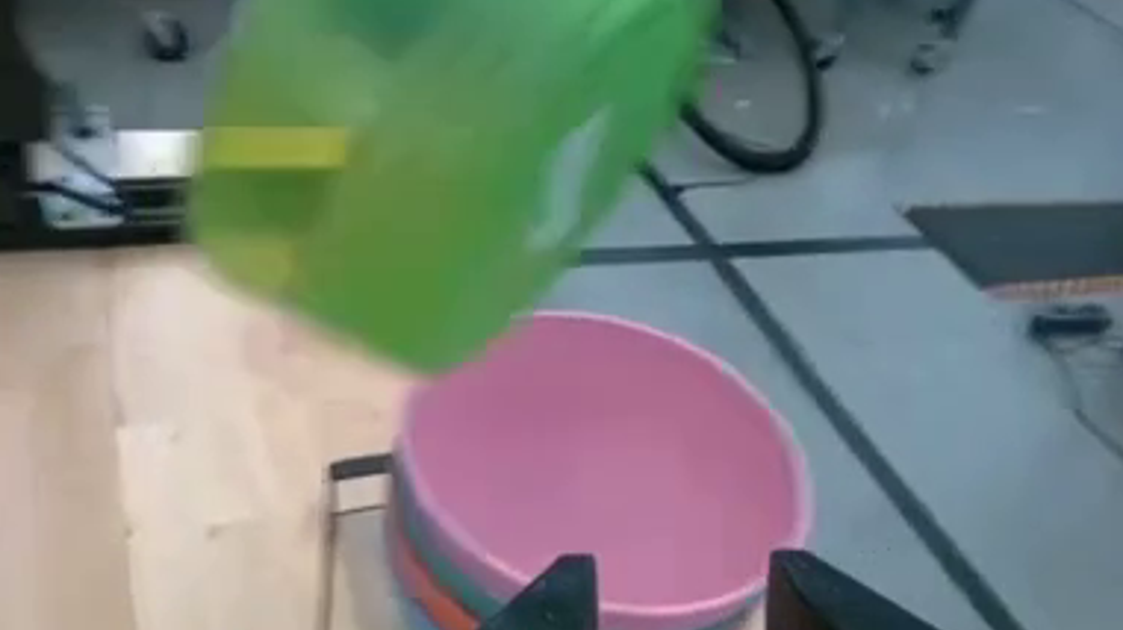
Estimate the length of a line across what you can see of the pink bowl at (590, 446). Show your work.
Real size ≈ 14.5 cm
Edge pixels: (410, 403), (799, 543)
Size in pixels = √((799 - 410)² + (543 - 403)²) = 413 px
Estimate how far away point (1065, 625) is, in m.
1.885
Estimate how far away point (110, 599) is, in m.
0.551
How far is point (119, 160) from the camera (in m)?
0.834
